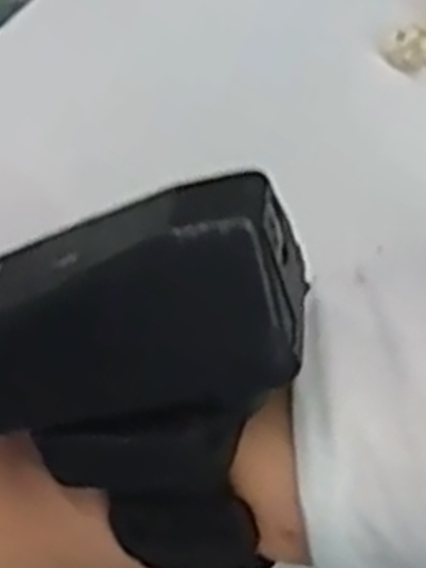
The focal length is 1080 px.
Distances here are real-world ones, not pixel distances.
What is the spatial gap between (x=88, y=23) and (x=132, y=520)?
172mm

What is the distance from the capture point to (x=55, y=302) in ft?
0.567

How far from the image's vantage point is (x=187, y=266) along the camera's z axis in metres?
0.166

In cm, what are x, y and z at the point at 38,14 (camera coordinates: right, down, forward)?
(-5.2, -8.0, 32.0)

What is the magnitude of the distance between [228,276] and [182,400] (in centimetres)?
2.3

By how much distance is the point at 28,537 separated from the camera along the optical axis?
0.210 m

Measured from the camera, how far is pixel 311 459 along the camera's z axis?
18.5 cm

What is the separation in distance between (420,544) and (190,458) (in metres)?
0.042

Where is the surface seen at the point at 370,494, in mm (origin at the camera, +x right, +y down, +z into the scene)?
(26, 35, 182)

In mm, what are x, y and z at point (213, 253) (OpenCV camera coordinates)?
(0, -5, 164)

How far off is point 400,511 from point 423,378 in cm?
2.2

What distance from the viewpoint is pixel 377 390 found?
186mm

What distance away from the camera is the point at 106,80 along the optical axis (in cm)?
32.6

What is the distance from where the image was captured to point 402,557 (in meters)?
0.187

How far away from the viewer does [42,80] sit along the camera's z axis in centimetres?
32.0

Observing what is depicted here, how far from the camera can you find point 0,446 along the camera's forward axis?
20.9 centimetres
